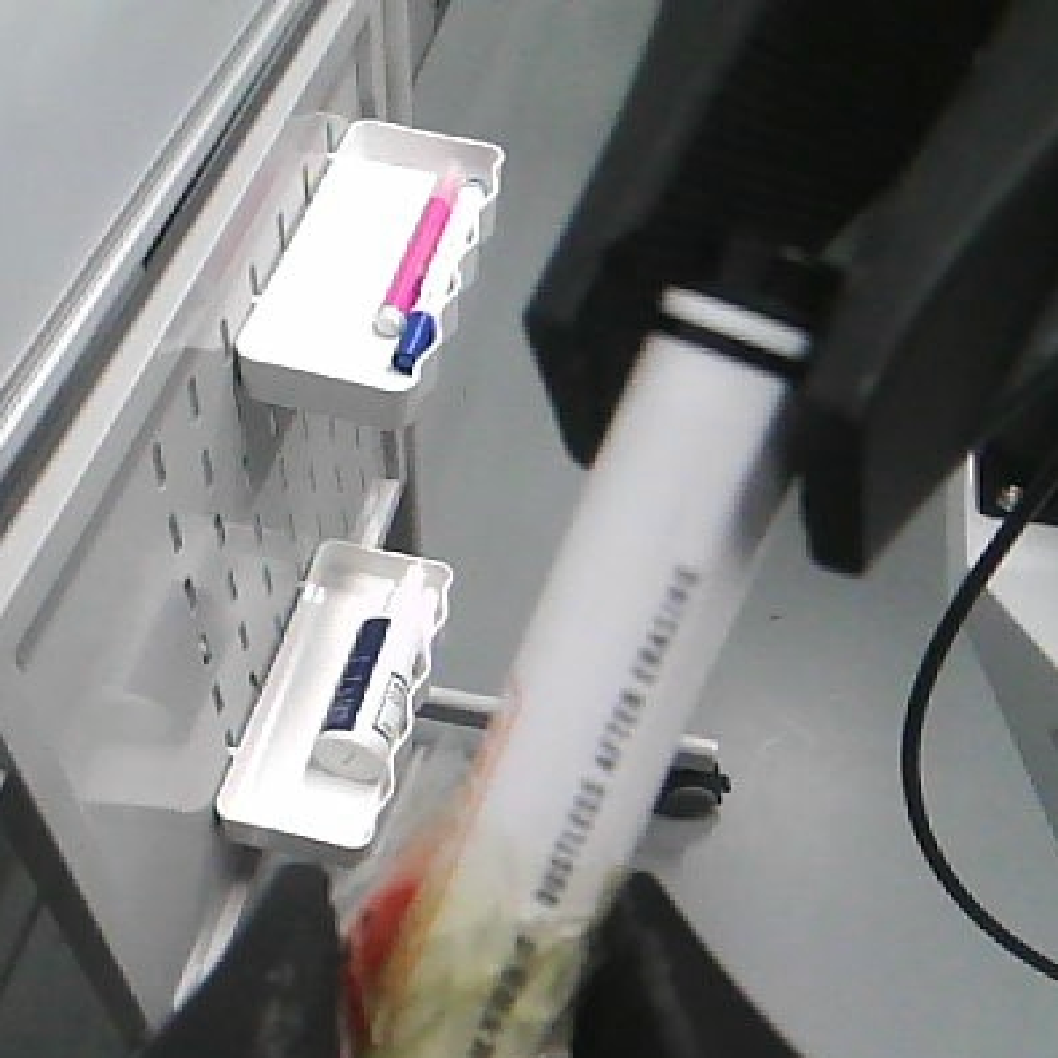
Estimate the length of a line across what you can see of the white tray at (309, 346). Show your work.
Real span ≈ 9.2 cm
Edge pixels: (292, 241), (457, 304)
Span in pixels = √((457 − 292)² + (304 − 241)²) = 177 px
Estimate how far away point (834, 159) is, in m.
0.100
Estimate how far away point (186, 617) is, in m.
0.598
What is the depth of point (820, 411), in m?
0.088
